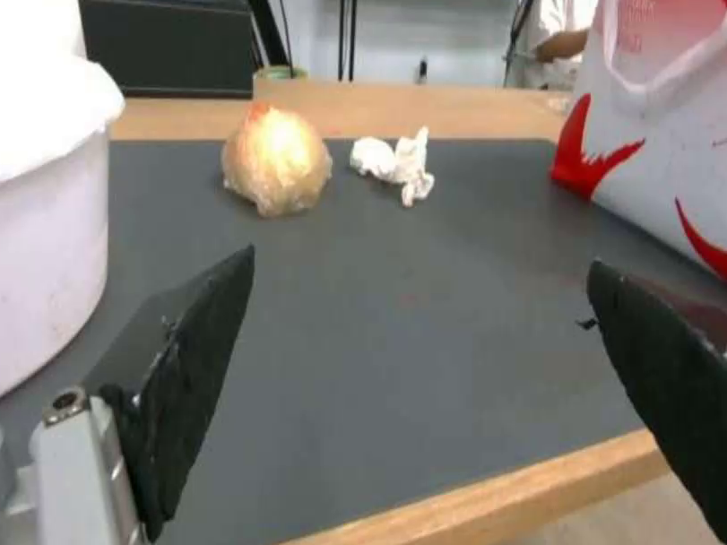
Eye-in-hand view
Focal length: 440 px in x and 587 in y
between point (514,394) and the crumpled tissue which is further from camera The crumpled tissue
